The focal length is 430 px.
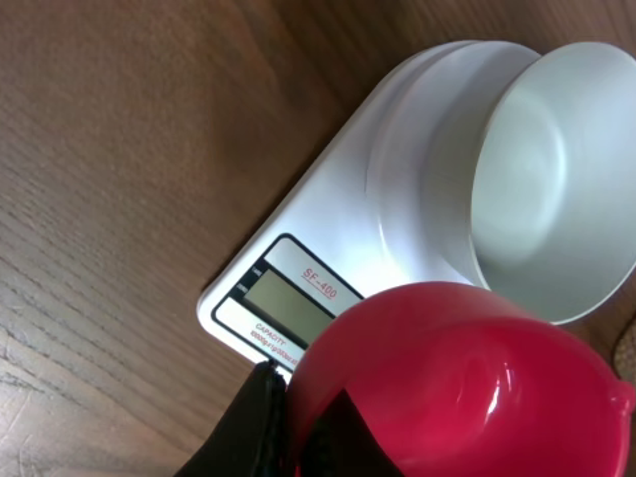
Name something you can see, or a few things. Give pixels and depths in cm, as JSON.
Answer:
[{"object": "bowl", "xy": [571, 174], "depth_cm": 23.6}, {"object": "red cup", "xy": [465, 386], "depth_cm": 10.6}]

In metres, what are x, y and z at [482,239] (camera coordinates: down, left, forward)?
(0.000, -0.085, 0.227)

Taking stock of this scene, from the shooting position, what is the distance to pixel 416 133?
199mm

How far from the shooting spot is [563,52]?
168 millimetres

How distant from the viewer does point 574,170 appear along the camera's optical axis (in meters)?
0.23

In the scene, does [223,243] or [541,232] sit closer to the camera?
[223,243]

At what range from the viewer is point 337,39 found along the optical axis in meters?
0.22

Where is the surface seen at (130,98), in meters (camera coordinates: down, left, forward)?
(-0.061, 0.082, 0.183)

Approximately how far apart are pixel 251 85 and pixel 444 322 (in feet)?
0.53

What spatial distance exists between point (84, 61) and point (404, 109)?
0.14 m

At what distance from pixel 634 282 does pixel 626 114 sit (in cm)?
21.8

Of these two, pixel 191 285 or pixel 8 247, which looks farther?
pixel 191 285

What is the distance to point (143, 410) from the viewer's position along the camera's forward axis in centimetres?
21.2

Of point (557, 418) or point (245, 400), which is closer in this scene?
point (245, 400)

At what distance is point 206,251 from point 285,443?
147 mm

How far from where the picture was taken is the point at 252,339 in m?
0.21

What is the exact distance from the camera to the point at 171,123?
19.1cm

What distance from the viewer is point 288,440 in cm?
7.5
